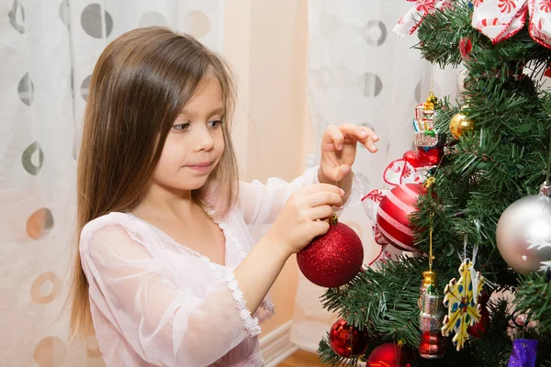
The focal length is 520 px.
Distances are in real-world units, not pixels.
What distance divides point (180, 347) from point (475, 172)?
1.60 feet

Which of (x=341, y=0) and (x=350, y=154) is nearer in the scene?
(x=350, y=154)

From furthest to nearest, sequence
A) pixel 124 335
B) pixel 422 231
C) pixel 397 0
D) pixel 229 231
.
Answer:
1. pixel 397 0
2. pixel 229 231
3. pixel 124 335
4. pixel 422 231

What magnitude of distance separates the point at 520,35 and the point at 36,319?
3.46 ft

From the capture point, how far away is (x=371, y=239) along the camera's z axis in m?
1.70

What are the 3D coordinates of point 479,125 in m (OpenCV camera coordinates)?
(0.24, -0.07, 0.60)

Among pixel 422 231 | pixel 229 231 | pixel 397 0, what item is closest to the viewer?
pixel 422 231

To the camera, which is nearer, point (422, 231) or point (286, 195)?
point (422, 231)

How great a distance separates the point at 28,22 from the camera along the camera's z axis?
3.45 feet

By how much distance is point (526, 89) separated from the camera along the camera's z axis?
0.63 meters

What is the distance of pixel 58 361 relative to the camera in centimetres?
118

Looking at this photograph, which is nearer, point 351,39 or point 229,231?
point 229,231

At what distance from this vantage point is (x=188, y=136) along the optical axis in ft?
3.04

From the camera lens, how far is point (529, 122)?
598 mm

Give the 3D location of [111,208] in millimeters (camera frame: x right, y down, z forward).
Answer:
(-308, 47, 980)

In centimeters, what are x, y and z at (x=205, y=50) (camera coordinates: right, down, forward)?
(-14, -26, 101)

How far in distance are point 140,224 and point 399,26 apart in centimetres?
55

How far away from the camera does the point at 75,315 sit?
1036 mm

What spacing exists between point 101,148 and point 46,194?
245 millimetres

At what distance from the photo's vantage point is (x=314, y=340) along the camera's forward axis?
1888 millimetres

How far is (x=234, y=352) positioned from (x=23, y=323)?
1.49 ft

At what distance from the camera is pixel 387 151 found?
1.63 metres

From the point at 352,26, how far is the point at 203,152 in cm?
87
